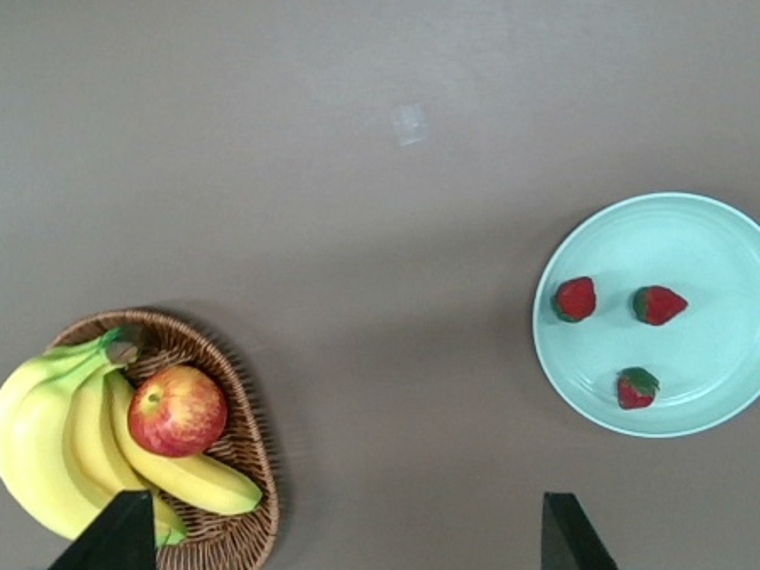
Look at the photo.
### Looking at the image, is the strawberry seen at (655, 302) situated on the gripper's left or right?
Easy: right.

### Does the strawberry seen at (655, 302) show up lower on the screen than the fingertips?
No.

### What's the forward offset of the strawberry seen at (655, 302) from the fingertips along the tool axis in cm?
Close to 33.6 cm.

